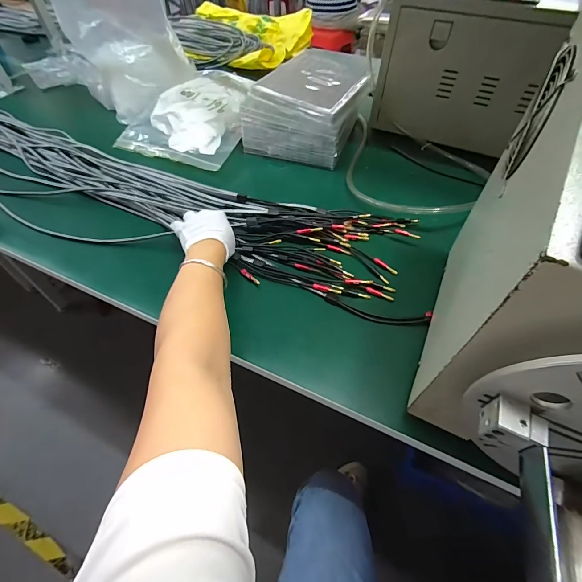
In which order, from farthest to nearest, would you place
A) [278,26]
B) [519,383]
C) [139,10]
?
[278,26] → [139,10] → [519,383]

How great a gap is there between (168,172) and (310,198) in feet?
1.029

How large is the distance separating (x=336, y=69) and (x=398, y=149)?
26.1 cm

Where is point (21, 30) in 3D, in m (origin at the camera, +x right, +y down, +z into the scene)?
(-1.075, -1.037, 1.279)

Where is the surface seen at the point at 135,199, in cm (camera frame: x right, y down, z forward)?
(-30.7, -18.0, 63.3)

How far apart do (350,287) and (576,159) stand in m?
0.331

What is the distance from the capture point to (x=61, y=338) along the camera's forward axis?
1314 millimetres

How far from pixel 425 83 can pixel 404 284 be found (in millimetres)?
489

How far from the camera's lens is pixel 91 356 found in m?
1.386

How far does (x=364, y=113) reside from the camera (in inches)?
32.66

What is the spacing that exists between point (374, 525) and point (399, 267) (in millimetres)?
738

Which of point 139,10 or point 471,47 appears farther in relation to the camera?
point 139,10

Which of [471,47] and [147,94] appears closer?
[471,47]

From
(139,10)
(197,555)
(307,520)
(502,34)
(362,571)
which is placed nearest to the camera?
(197,555)

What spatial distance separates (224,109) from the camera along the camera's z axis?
0.763m

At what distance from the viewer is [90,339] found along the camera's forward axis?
1388 mm

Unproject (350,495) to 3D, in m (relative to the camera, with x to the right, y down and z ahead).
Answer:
(0.106, 0.366, 0.574)

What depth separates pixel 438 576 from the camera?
2.491 feet

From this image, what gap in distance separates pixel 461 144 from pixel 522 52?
17.6 cm

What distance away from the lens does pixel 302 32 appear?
3.913 ft

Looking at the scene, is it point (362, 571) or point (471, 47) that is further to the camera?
point (471, 47)

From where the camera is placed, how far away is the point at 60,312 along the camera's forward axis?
132.2 cm

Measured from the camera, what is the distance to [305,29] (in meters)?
1.190
